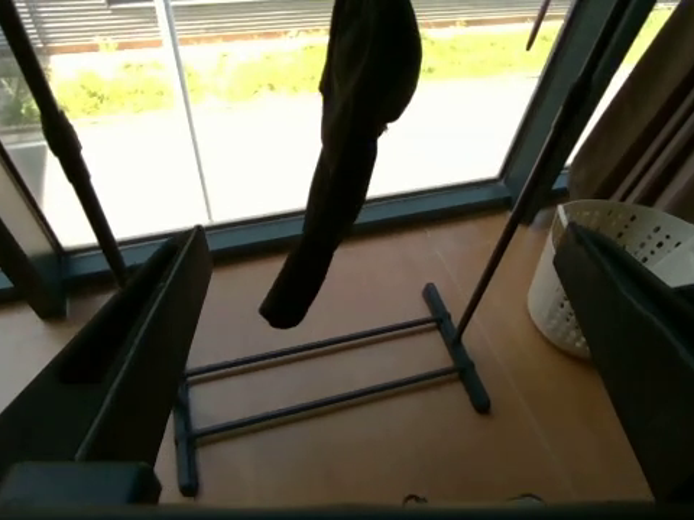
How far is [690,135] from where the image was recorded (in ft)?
3.775

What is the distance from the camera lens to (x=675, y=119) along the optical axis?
116.9 cm

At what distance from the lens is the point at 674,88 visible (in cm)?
111.8

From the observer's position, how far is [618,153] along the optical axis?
130.6 cm
